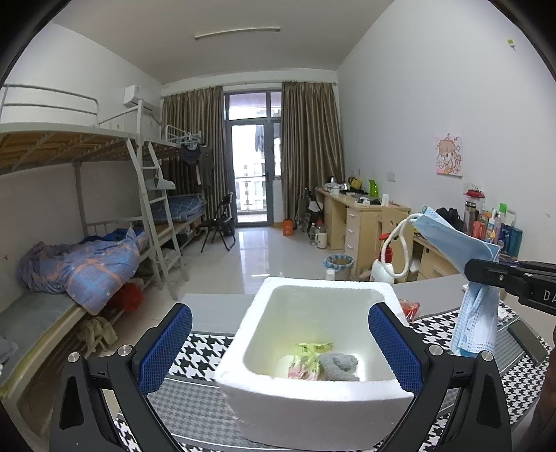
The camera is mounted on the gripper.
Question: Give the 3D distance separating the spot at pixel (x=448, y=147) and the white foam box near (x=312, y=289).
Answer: 5.5 ft

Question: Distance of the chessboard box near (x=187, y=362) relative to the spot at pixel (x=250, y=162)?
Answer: not visible

